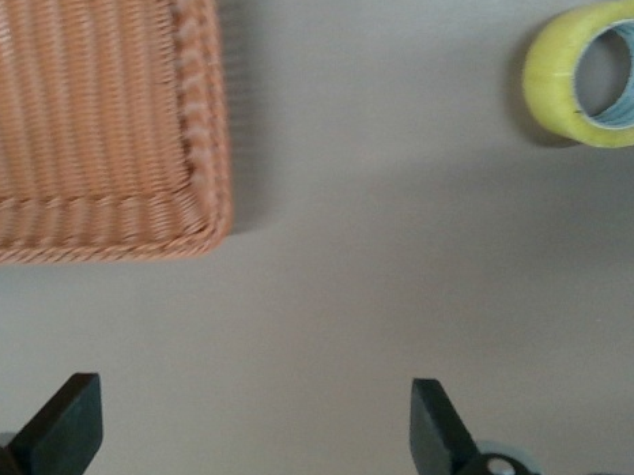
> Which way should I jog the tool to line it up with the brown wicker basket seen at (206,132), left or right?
Left
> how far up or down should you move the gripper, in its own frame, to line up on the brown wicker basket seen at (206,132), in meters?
Up by 0.10 m
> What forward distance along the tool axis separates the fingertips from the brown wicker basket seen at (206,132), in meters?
0.23 m
